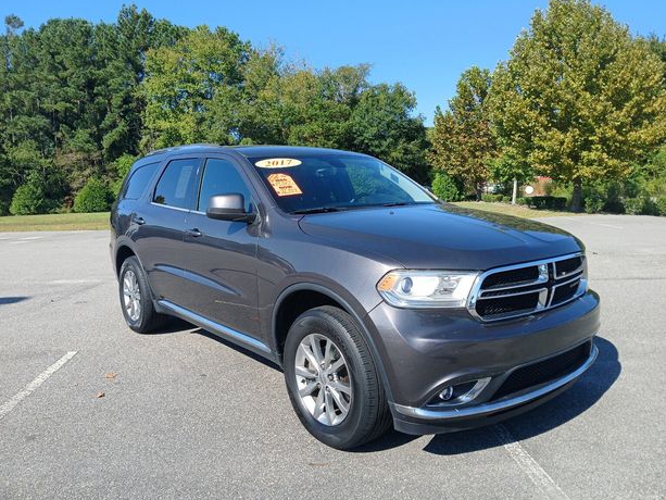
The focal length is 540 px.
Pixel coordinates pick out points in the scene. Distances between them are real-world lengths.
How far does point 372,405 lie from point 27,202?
5408 cm

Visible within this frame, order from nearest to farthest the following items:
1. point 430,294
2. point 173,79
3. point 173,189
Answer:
point 430,294
point 173,189
point 173,79

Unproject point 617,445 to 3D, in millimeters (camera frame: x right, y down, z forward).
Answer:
(1700, 1165, 3209)

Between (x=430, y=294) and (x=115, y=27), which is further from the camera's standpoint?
(x=115, y=27)

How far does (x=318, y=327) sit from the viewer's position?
10.3ft

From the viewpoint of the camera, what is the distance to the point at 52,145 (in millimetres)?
59958

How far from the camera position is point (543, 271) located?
10.1 ft

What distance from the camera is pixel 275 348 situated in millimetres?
3641

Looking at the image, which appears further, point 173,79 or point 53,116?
point 53,116

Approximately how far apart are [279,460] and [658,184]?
40.8 meters

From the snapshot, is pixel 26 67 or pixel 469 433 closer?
pixel 469 433

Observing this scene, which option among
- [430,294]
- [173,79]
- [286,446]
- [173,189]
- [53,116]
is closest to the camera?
[430,294]

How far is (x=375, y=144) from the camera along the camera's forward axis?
49.7 meters

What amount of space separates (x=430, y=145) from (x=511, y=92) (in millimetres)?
25887

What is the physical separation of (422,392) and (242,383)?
78.6 inches

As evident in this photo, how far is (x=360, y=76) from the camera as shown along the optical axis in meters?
57.8

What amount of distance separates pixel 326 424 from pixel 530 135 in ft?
82.3

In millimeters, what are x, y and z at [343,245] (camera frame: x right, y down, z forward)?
(63, -28, 3104)

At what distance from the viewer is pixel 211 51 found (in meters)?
46.5

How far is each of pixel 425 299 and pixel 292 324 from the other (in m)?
1.01

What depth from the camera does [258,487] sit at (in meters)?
2.85

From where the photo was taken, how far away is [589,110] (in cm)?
2294

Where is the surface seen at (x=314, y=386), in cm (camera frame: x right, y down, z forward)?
(-12, 85, 334)
